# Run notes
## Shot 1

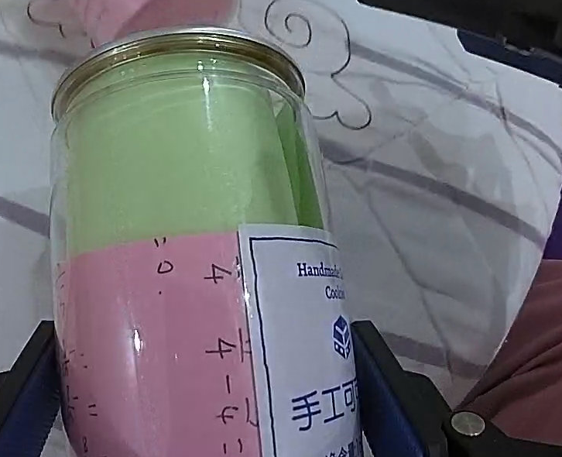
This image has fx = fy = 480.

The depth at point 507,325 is 190 mm.
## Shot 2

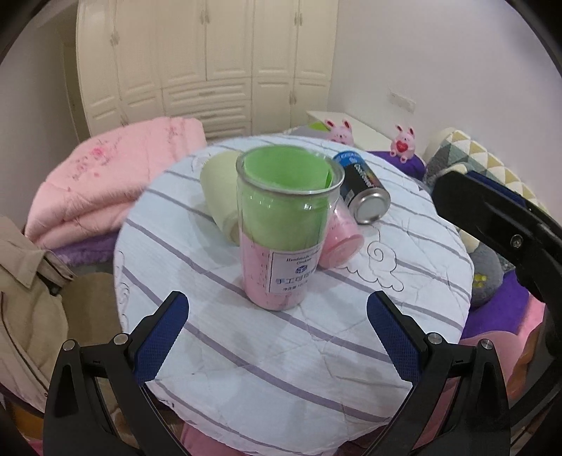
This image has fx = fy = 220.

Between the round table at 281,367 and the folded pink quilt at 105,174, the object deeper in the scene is the folded pink quilt.
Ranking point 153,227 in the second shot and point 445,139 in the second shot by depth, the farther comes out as point 445,139 in the second shot.
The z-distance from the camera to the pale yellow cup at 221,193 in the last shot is 228 mm.
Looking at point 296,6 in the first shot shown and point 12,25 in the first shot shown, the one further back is point 296,6 in the first shot shown.
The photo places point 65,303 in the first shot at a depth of 92 mm.
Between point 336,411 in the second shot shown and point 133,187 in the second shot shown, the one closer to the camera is point 336,411 in the second shot shown.
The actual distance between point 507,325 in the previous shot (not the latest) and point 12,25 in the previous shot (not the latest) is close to 254 mm.
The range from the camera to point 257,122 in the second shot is 1847 mm.
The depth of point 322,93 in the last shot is 1786 mm.
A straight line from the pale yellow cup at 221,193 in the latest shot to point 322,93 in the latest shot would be 2098 mm long.
